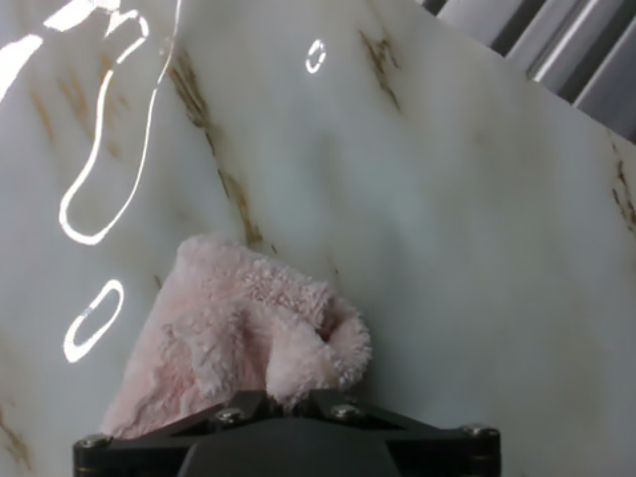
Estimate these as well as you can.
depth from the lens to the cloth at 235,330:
196 millimeters
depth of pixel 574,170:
287 millimeters
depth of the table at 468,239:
285 millimeters
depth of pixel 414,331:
282 millimeters
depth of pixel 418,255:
285 millimeters
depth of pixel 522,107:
290 millimeters
